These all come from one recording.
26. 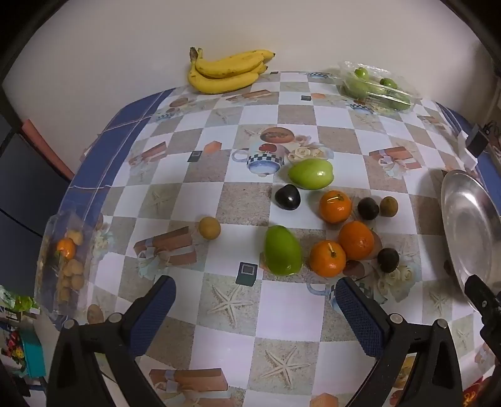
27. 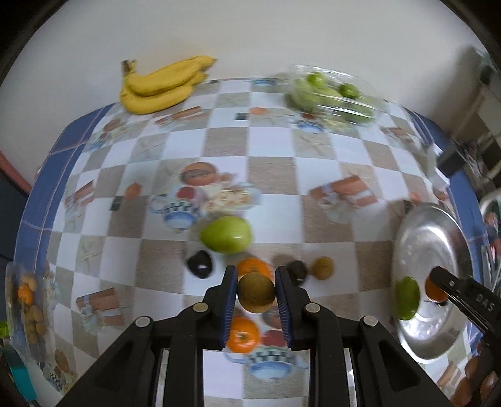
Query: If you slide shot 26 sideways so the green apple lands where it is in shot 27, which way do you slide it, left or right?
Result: left
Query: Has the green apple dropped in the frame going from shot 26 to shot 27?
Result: yes
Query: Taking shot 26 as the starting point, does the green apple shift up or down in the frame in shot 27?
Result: down
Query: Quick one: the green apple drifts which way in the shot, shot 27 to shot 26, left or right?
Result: right
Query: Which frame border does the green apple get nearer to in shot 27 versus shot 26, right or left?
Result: left
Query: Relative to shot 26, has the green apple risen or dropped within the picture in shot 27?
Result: dropped
